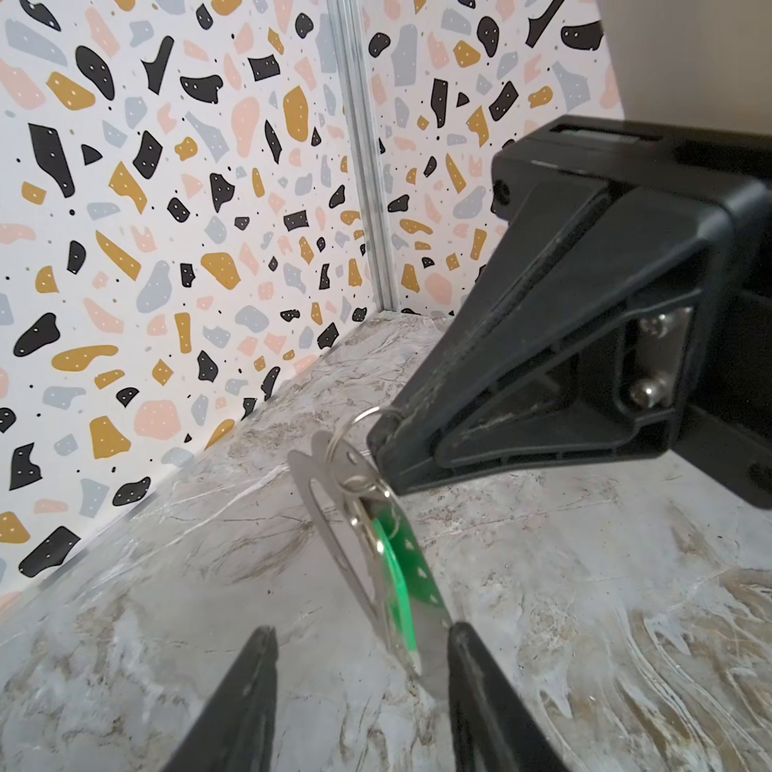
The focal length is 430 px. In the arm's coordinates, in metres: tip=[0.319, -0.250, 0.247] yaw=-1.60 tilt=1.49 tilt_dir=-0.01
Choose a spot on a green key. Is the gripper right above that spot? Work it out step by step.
Green key: pixel (396, 582)
Spot straight below the gripper: below the picture
Error right in the picture ≈ 0.010 m
Error up in the picture ≈ 0.018 m
Picture right, in the arm's axes = (cos(yaw), sin(yaw)) = (cos(-1.60), sin(-1.60)) = (-0.029, -1.000)
Picture up, in the arm's axes = (-sin(yaw), cos(yaw)) = (1.000, -0.029)
Move = error right × picture right + error up × picture up = 0.010 × (-0.029, -1.000) + 0.018 × (1.000, -0.029) = (0.018, -0.011) m
Target = tip + move = (0.319, -0.250) + (0.018, -0.011) = (0.337, -0.261) m
Distance to move = √(0.018² + (-0.011)²) = 0.021 m
Lined up (within 0.02 m)? 0.021 ≥ 0.02, so no
